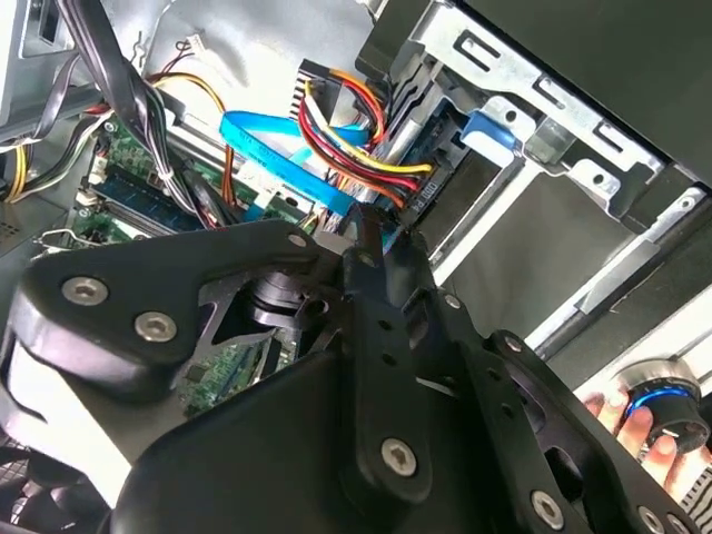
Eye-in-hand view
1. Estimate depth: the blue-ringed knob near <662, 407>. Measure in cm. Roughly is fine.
Estimated at 35 cm.
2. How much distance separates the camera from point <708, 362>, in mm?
I'd estimate 375 mm.
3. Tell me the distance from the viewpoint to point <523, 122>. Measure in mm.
Maybe 131 mm.
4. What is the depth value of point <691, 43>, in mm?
I'd say 105 mm.
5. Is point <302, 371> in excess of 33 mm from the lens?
yes
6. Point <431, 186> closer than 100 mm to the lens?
no
